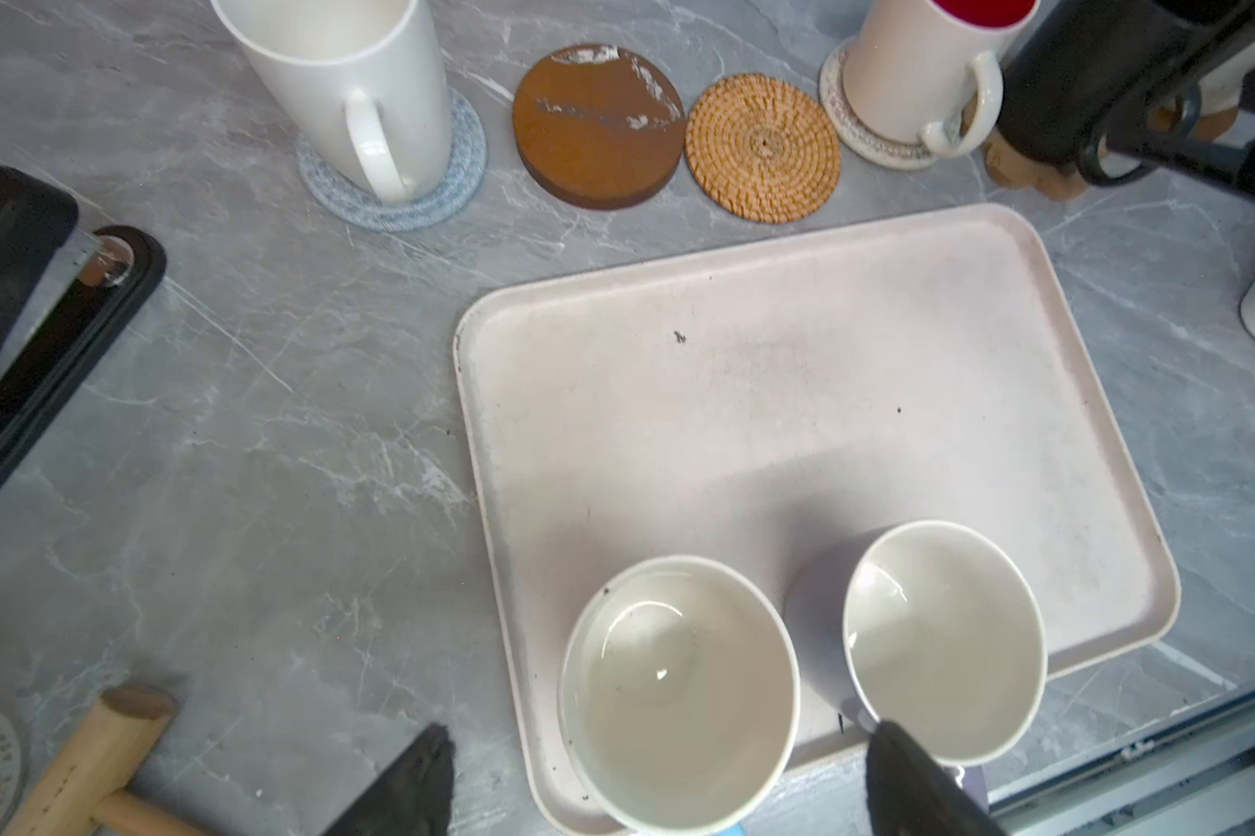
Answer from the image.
Edge to edge, the brown disc at column 600, row 122 spans 11 centimeters.
The brown disc at column 600, row 122 and the grey-blue coaster at column 343, row 197 sit about 16 centimeters from each other.
The rattan coaster at column 763, row 145 has a width of 11 centimeters.
Along the camera's viewing axis, the brown disc at column 600, row 122 is 34 centimeters out.
